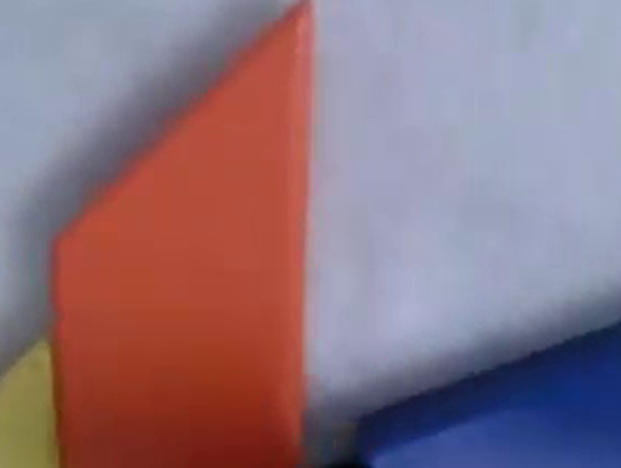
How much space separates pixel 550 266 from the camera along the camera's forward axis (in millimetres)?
106

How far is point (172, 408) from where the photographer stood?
0.112m

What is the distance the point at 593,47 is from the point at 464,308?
0.099 feet

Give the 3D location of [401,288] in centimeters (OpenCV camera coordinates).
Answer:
(1.0, 0.6, 10.9)

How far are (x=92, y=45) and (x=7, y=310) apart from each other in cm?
3.1

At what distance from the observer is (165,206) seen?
0.346ft

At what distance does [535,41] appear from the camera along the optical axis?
10.0 centimetres

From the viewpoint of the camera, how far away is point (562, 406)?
10.2cm

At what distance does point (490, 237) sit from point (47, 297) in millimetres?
48

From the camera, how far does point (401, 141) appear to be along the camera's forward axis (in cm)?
10.4

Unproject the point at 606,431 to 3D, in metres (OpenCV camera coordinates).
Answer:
(0.031, 0.021, 0.103)

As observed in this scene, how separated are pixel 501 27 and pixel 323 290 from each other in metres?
0.033

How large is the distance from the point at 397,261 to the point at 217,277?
0.019 meters

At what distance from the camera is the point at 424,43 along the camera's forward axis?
10.1 centimetres

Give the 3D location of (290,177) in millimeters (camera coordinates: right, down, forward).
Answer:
(-2, -6, 104)

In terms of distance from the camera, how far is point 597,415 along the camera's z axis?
0.336 ft

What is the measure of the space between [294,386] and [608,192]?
0.131 feet

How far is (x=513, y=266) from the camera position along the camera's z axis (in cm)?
10.7
